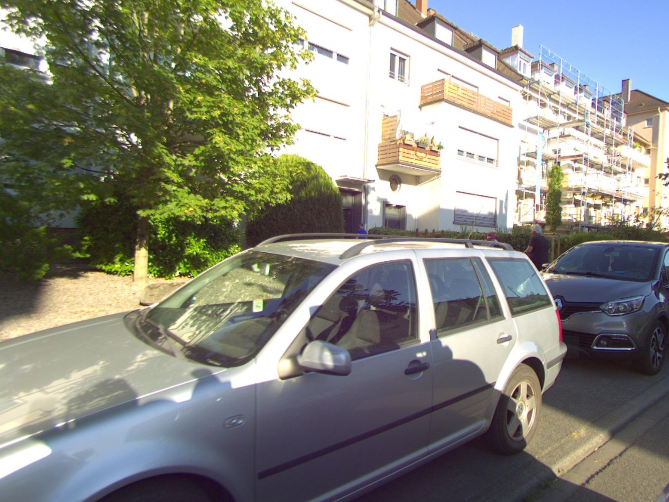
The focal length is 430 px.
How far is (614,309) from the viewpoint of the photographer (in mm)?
4840

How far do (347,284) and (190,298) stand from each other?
1.12 metres

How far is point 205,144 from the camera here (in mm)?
7234

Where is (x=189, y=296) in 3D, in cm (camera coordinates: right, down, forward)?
(-99, 30, 299)

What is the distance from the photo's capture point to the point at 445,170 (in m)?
19.0

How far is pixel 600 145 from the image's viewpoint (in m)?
29.2

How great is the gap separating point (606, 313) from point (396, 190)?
14775 millimetres

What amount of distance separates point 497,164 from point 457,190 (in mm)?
3484

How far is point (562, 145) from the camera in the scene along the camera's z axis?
27162 millimetres

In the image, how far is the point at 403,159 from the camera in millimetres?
17250

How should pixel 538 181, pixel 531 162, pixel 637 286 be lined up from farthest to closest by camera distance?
pixel 531 162
pixel 538 181
pixel 637 286

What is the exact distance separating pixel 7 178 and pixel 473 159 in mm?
17782

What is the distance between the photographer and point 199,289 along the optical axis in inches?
119

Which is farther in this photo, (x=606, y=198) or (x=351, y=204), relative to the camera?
(x=606, y=198)

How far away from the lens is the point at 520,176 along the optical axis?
2557 centimetres

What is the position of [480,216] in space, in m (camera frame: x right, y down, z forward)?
(7.31, -1.65, 20.89)

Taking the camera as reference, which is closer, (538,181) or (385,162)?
(385,162)

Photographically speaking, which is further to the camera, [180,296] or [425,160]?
[425,160]

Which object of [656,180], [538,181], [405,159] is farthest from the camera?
[656,180]

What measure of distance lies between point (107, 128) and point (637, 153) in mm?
41005

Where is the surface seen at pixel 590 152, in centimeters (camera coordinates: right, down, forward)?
(1783, -659, 2865)

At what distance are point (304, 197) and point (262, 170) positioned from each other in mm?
3972

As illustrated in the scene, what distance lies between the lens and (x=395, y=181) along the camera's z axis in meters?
20.2
